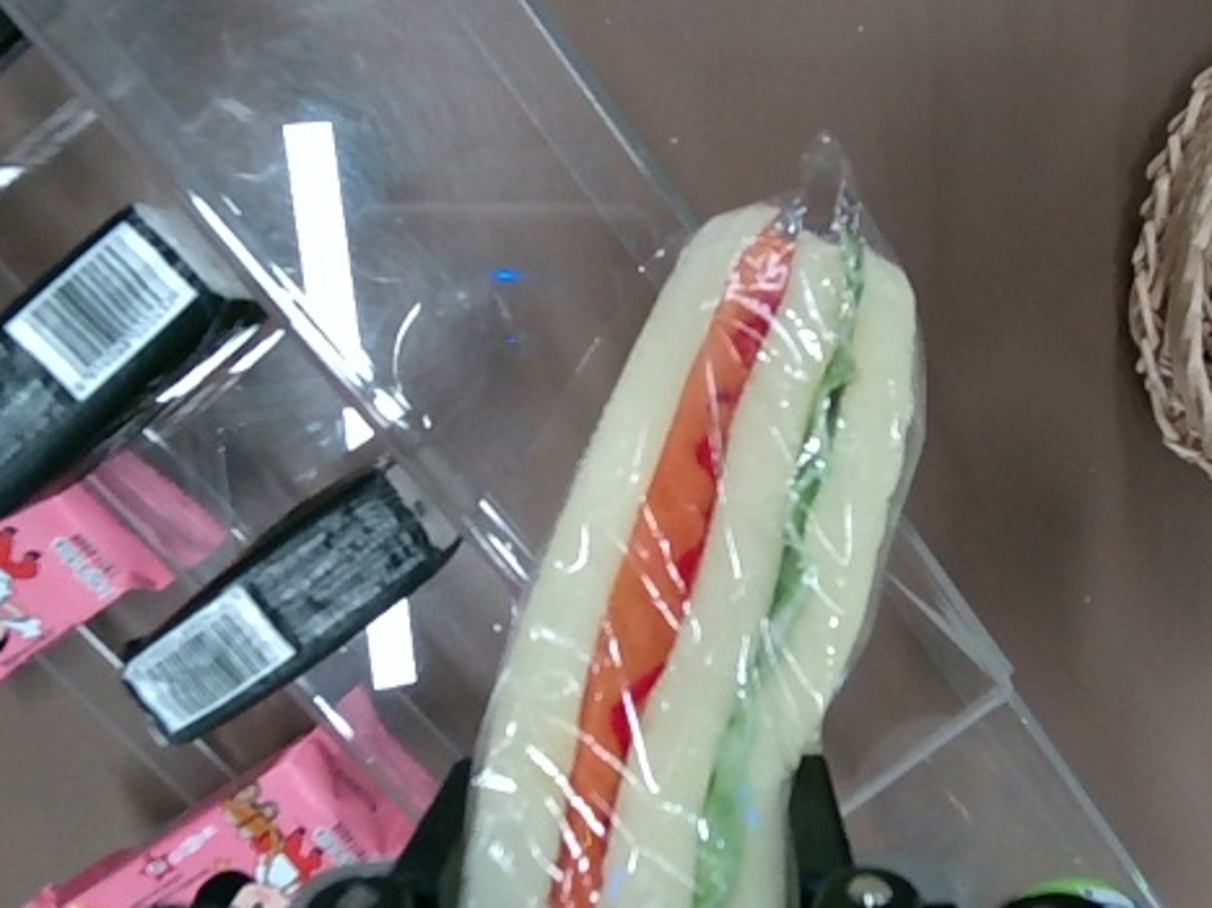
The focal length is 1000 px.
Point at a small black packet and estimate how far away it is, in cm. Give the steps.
Position in the image: (354, 546)
Opposite edges: (145, 707), (421, 500)
Apparent size = √((421 - 145)² + (707 - 500)²) = 345 px
Real size ≈ 7.4 cm
Depth = focal length · real size / apparent size = 1000 · 7.4 / 345 = 21.4 cm
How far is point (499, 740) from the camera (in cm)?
13.1
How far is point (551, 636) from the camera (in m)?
0.137
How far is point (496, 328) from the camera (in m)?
0.345
